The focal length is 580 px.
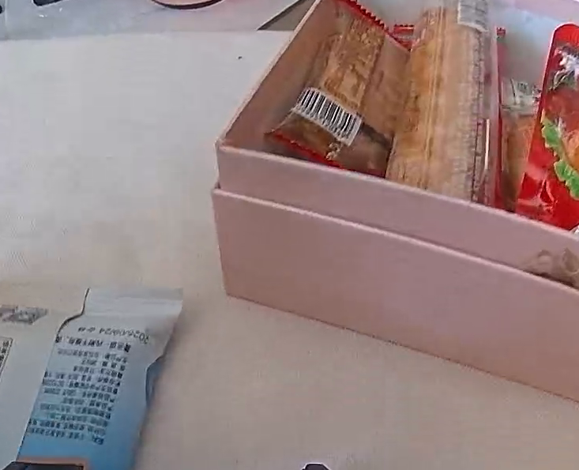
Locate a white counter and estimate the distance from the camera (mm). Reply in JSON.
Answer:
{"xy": [77, 16], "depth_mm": 679}

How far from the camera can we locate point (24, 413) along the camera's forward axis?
0.172 m

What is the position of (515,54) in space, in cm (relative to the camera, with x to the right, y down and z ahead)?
(12.8, -10.2, 30.1)

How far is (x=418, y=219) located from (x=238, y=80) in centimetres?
18.9

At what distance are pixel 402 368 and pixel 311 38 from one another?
5.23 inches

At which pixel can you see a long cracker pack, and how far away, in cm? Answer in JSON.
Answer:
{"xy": [449, 95], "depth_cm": 21.8}

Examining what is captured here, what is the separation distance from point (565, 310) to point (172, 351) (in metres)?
0.130

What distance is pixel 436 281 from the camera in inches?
6.77

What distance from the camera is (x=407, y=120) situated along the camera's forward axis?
0.725ft

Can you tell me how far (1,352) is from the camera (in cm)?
19.4

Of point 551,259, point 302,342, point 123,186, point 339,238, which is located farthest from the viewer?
point 123,186

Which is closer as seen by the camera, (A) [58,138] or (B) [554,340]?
(B) [554,340]

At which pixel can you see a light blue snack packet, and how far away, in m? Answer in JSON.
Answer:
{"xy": [45, 388], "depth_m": 0.177}

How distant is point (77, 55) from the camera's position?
35.4 cm

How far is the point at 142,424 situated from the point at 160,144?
0.150m

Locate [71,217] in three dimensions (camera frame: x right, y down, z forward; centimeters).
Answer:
(-9.5, -0.9, 24.6)

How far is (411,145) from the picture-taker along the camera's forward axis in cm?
21.1

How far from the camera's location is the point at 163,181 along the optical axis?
10.30 inches

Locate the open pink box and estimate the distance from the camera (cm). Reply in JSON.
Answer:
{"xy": [473, 309], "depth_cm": 17.4}

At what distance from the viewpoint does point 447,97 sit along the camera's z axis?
21.8cm

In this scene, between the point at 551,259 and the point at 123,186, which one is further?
the point at 123,186
